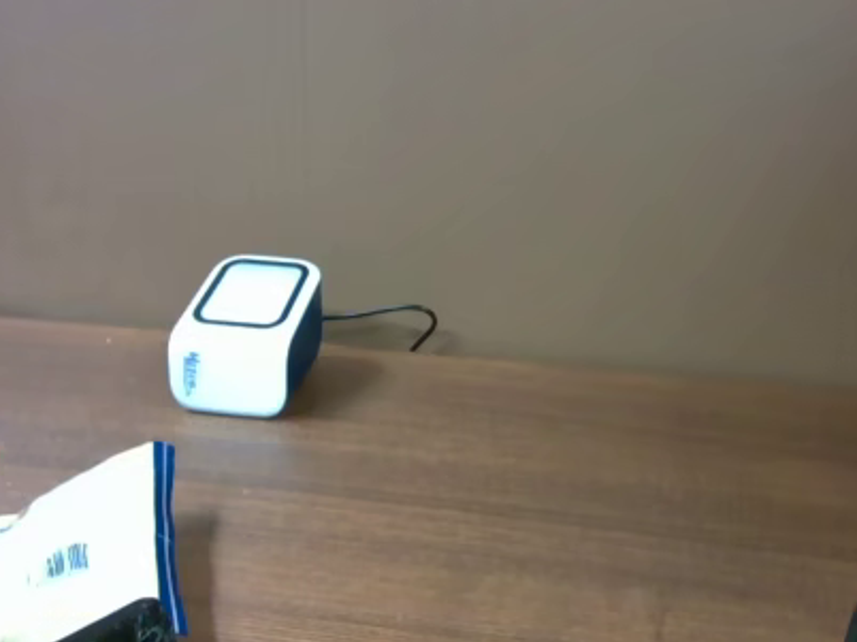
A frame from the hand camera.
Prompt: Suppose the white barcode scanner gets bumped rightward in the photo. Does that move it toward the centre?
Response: yes

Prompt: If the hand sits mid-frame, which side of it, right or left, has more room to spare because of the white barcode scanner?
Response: right

